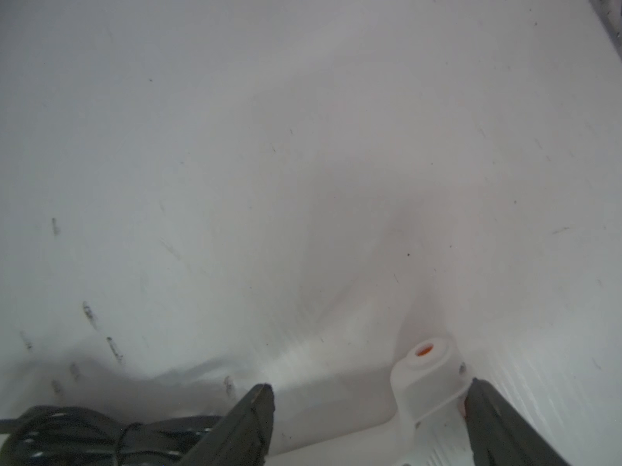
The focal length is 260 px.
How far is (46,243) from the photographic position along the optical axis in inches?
5.02

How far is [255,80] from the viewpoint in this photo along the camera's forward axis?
4.49 inches

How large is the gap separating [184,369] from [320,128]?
0.111 metres

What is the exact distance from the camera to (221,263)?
0.115m

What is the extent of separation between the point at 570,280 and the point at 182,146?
166mm

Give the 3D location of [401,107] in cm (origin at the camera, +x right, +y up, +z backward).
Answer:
(3.7, 4.7, -10.3)

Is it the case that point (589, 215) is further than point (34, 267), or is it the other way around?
point (34, 267)

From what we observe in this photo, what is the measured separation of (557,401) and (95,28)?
0.240 metres

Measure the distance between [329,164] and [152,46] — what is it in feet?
0.299

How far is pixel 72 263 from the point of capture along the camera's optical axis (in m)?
0.126

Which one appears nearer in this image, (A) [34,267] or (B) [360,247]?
(B) [360,247]

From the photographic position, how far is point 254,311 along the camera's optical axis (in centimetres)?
11.1

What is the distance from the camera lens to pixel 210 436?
6.8cm

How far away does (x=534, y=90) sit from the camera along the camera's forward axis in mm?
95

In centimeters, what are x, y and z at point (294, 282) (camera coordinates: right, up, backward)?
(-0.6, -1.9, -10.9)

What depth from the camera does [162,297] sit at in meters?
0.119
